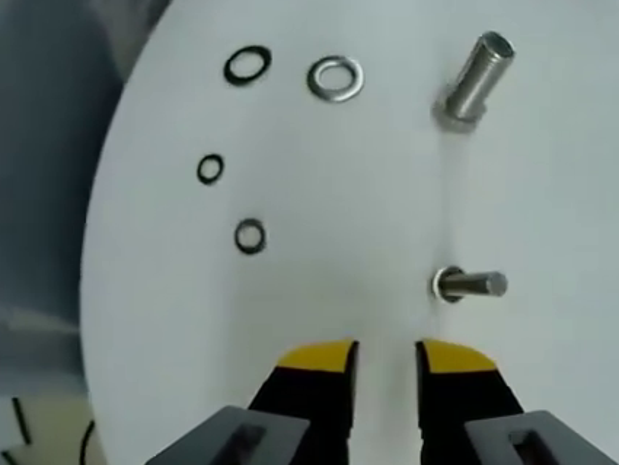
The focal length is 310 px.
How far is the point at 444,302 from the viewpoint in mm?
150

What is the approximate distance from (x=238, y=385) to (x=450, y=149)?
18.3 cm

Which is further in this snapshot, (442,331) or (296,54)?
(296,54)

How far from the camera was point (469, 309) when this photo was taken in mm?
148

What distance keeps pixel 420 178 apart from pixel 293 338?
0.366ft

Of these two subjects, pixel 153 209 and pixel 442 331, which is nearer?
pixel 442 331

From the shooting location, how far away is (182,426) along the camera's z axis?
0.16m

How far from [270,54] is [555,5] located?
294 mm

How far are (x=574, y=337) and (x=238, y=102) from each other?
10.45 inches

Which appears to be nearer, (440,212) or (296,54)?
(440,212)

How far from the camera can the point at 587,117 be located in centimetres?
15.3

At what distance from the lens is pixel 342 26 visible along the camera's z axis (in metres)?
0.18

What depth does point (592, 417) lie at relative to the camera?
0.12 metres

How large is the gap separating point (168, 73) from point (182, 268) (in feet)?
0.47

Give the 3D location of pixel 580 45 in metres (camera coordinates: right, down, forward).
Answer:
(0.243, -0.174, 0.163)

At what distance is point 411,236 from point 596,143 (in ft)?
0.56

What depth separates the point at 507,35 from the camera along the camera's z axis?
0.17 metres

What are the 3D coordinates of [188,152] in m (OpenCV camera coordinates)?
(-0.078, -0.048, 0.181)

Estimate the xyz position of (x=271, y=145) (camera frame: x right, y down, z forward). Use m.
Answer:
(-0.023, -0.050, 0.175)

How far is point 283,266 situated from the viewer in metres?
0.16

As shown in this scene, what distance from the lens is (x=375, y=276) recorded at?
0.16 m
